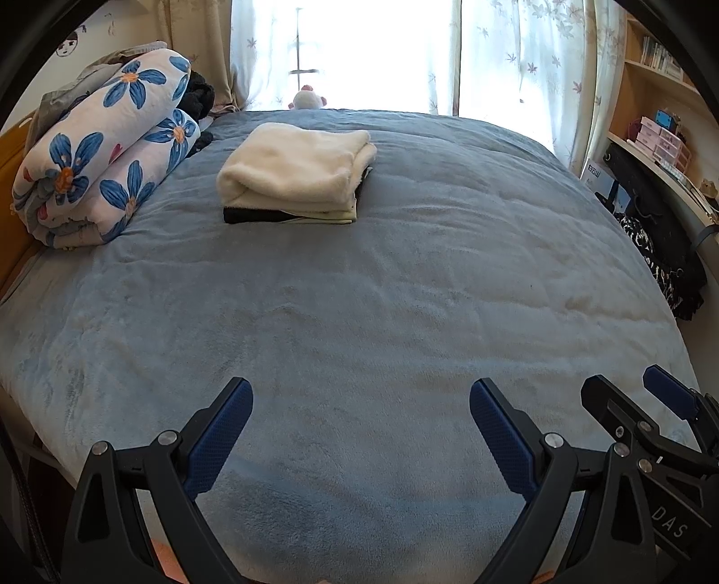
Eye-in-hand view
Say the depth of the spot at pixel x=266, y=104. 108.2 centimeters
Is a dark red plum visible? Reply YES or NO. NO
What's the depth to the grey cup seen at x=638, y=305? I can't find the grey cup in this picture.
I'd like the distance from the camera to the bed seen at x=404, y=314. 35.2 centimeters
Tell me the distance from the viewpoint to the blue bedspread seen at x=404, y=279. 39.7 centimeters
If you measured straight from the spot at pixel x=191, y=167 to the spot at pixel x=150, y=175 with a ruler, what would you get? 14.9 centimeters
